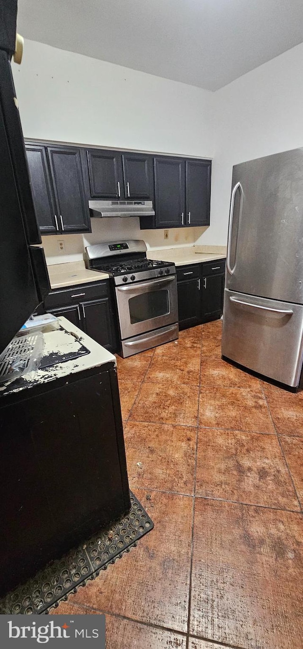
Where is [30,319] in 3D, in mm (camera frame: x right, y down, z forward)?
(-629, -25, 1371)

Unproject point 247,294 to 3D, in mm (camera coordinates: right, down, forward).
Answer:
(837, -263, 2299)

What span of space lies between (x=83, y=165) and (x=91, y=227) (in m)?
0.61

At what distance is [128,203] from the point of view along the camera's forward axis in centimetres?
286

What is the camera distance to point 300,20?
85.0 inches

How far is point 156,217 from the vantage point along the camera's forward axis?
3195mm

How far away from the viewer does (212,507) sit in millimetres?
1329

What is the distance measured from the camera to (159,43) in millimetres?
2381

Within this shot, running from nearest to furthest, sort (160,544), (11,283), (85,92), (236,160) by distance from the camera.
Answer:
(11,283) < (160,544) < (85,92) < (236,160)

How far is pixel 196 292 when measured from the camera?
344cm

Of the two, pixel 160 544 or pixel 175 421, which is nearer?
pixel 160 544

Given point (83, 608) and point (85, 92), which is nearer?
point (83, 608)

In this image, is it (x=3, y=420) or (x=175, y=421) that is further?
(x=175, y=421)

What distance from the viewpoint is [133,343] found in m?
2.88

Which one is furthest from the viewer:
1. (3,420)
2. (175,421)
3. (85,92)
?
(85,92)

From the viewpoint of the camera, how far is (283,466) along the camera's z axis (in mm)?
1530

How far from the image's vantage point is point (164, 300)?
121 inches

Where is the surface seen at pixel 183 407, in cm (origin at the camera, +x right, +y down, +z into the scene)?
(25, 65, 206)

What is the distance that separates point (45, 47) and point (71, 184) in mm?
1139

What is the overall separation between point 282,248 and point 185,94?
8.55ft

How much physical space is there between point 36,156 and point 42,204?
0.39m

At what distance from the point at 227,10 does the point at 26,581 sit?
373 centimetres

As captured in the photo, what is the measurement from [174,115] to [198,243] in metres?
1.58
